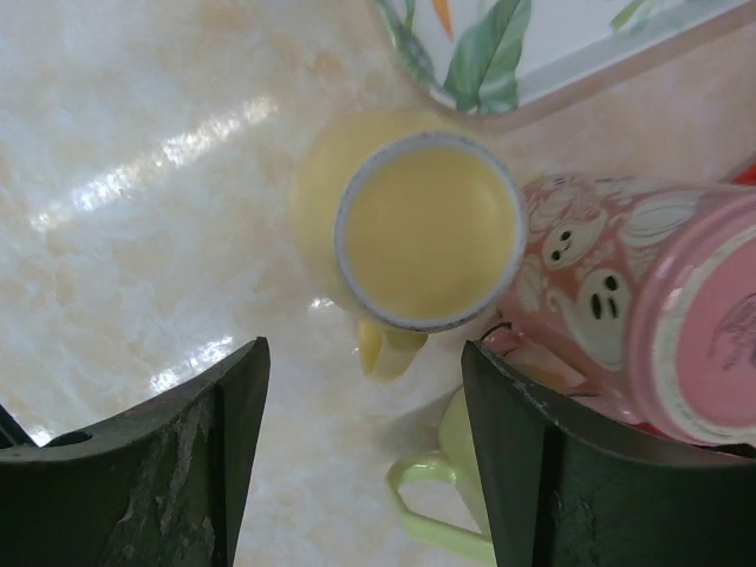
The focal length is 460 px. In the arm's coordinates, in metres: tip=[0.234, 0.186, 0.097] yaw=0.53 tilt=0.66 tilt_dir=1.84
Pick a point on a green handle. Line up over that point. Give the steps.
Green handle: pixel (463, 542)
Where the gripper would land: (333, 287)
Gap right in the picture ≈ 0.046 m
Gap up in the picture ≈ -0.098 m
Picture right, in the arm's axes = (cos(yaw), sin(yaw)) = (cos(0.53), sin(0.53)) = (0.863, 0.506)
Picture up, in the arm's axes = (-sin(yaw), cos(yaw)) = (-0.506, 0.863)
Move = gap right × picture right + gap up × picture up = 0.046 × (0.863, 0.506) + (-0.098) × (-0.506, 0.863) = (0.089, -0.061) m
Target = tip + move = (0.234, 0.186) + (0.089, -0.061) = (0.323, 0.125) m
Length of the move = √(0.089² + (-0.061)²) = 0.108 m
Lined up before the move (within 0.02 m)? 0.108 ≥ 0.02, so no
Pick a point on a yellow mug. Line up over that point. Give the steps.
Yellow mug: pixel (408, 219)
Where the gripper would land: (333, 287)
Gap right in the picture ≈ 0.009 m
Gap up in the picture ≈ 0.042 m
Picture right, in the arm's axes = (cos(yaw), sin(yaw)) = (cos(0.53), sin(0.53)) = (0.863, 0.506)
Picture up, in the arm's axes = (-sin(yaw), cos(yaw)) = (-0.506, 0.863)
Move = gap right × picture right + gap up × picture up = 0.009 × (0.863, 0.506) + 0.042 × (-0.506, 0.863) = (-0.013, 0.041) m
Target = tip + move = (0.234, 0.186) + (-0.013, 0.041) = (0.221, 0.227) m
Length of the move = √((-0.013)² + 0.041²) = 0.043 m
Lined up before the move (within 0.02 m)? 0.043 ≥ 0.02, so no
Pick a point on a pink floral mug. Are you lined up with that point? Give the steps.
Pink floral mug: pixel (633, 286)
Where the gripper would land: (333, 287)
Gap right in the picture ≈ 0.078 m
Gap up in the picture ≈ 0.023 m
Picture right, in the arm's axes = (cos(yaw), sin(yaw)) = (cos(0.53), sin(0.53)) = (0.863, 0.506)
Picture up, in the arm's axes = (-sin(yaw), cos(yaw)) = (-0.506, 0.863)
Move = gap right × picture right + gap up × picture up = 0.078 × (0.863, 0.506) + 0.023 × (-0.506, 0.863) = (0.056, 0.059) m
Target = tip + move = (0.234, 0.186) + (0.056, 0.059) = (0.290, 0.245) m
Length of the move = √(0.056² + 0.059²) = 0.081 m
Lined up (within 0.02 m)? 0.081 ≥ 0.02, so no
